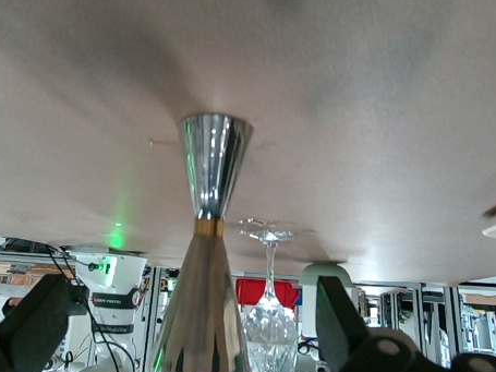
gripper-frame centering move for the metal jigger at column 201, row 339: 0.3 cm to the right; 2.1 cm down
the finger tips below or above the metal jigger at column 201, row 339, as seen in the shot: above
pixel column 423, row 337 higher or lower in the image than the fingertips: lower
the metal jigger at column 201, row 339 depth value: 17.3 cm
